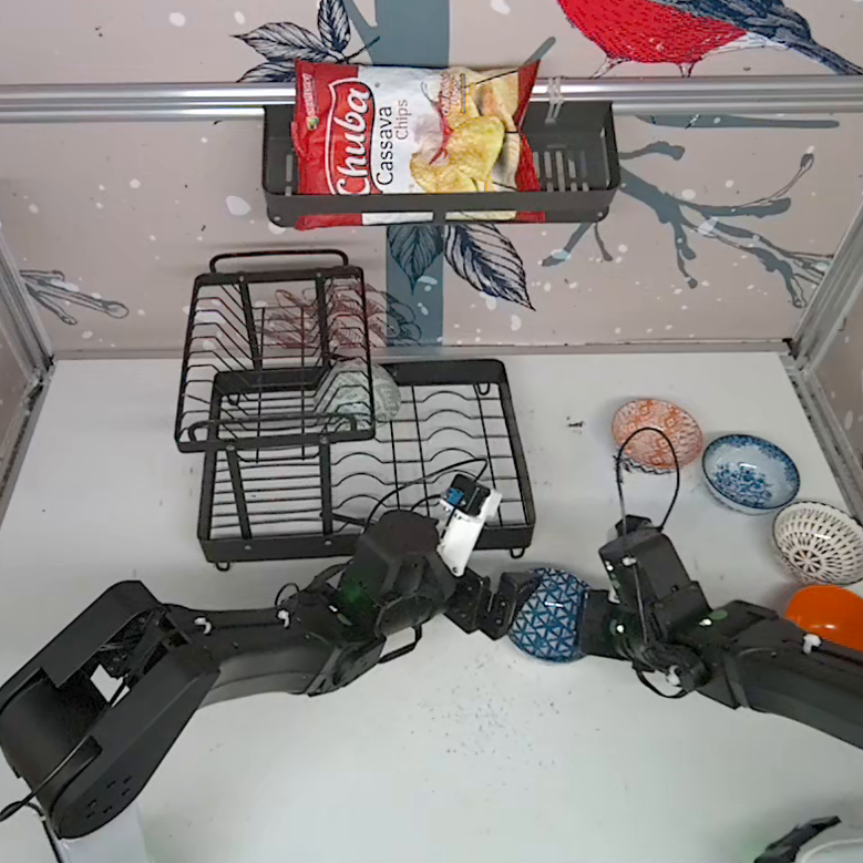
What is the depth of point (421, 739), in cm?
86.5
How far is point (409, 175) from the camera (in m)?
0.91
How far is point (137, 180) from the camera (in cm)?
107.7
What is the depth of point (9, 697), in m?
0.49
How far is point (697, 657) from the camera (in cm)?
65.5
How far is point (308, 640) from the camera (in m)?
0.62
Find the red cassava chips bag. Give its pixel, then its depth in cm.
(360, 131), 90.9 cm
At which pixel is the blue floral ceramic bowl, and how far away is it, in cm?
(749, 470), 107.7 cm
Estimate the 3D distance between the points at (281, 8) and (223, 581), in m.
0.68
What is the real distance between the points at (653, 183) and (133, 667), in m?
0.91
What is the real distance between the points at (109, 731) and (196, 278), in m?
0.64
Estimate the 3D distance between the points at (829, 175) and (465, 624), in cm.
78.2
